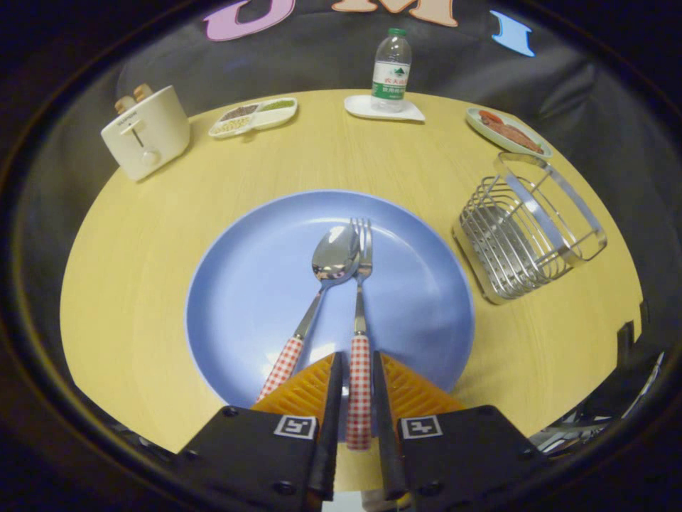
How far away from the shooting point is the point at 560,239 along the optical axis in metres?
0.08

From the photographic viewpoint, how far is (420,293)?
168mm

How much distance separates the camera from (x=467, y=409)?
0.190 feet

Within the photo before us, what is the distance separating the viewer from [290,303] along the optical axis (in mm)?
170

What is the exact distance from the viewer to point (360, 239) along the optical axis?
19.1 cm

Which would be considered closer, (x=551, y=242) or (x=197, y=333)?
(x=551, y=242)

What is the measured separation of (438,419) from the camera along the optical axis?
0.06 m

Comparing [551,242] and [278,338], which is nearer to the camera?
[551,242]

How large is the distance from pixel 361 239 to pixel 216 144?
0.33m

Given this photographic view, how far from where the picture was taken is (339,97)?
0.39 meters

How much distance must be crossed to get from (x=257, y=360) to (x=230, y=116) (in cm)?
46.4

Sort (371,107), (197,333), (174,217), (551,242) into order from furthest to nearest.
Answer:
(371,107), (174,217), (197,333), (551,242)

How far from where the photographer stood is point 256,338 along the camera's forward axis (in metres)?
0.15

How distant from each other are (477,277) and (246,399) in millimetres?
213

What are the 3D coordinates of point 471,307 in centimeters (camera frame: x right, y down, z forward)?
(8.9, 4.0, 13.8)

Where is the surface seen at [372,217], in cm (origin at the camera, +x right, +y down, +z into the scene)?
(2.7, -3.8, 19.6)

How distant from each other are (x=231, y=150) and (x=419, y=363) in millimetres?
383

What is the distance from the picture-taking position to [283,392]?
0.297 feet

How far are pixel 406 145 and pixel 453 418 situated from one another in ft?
1.12

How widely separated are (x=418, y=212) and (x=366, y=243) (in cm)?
7.5

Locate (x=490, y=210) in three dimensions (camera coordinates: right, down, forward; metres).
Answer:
(0.116, -0.043, 0.152)

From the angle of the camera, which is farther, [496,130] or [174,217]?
[496,130]

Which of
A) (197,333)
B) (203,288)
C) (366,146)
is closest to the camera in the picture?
(197,333)
